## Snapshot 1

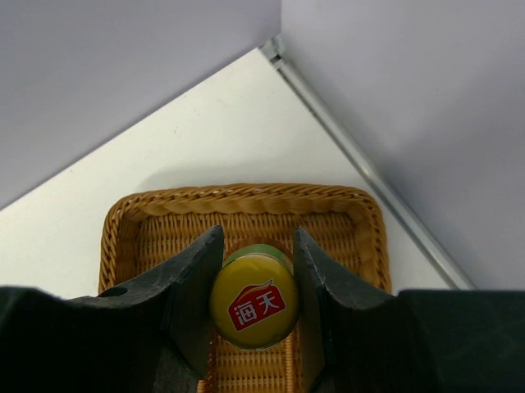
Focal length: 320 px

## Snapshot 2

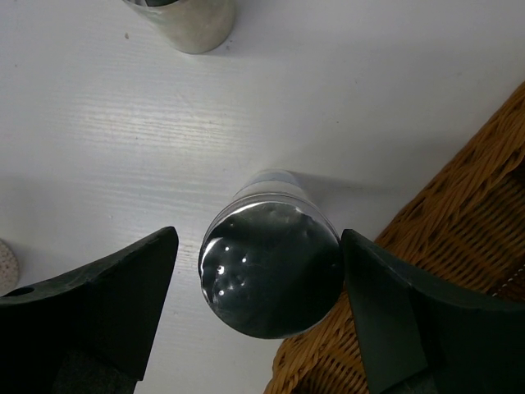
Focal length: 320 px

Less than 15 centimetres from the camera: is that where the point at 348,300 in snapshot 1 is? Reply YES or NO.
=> YES.
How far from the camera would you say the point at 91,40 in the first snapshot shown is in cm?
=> Roughly 28.6 centimetres.
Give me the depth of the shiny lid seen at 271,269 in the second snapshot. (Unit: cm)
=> The camera is 12.0 centimetres from the shiny lid seen at 271,269 in the second snapshot.
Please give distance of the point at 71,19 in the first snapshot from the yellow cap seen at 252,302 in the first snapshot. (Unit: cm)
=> Best guess: 28.0 centimetres.
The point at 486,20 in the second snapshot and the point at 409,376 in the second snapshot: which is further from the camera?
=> The point at 486,20 in the second snapshot is further away.
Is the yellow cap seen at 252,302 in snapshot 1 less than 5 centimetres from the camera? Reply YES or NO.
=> NO.
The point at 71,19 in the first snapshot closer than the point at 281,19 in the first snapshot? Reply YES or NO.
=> YES.
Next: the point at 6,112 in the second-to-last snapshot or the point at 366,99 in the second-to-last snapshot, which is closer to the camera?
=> The point at 6,112 in the second-to-last snapshot is closer.
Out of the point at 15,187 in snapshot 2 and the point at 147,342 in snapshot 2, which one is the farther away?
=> The point at 15,187 in snapshot 2 is deeper.
